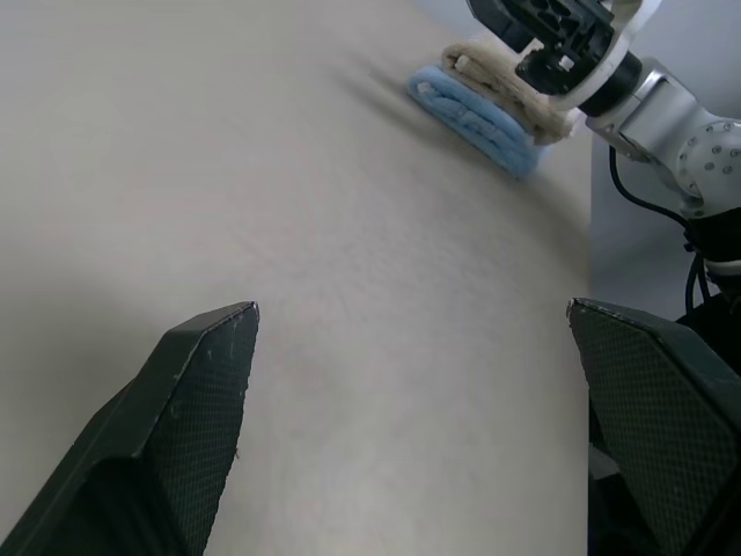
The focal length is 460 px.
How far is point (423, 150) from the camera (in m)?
0.389
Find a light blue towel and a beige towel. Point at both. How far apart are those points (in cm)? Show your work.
Light blue towel: at (475, 116), depth ~ 43.0 cm
Beige towel: at (482, 63), depth ~ 41.4 cm
Gap in the image plane ~ 4.4 cm
Depth gap = 43.0 - 41.4 = 1.6 cm
Total distance = sqrt(gap in the image plane**2 + depth gap**2) = sqrt(4.4**2 + 1.6**2) = 4.7 cm
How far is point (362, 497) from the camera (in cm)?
18.3
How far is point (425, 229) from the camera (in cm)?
31.7
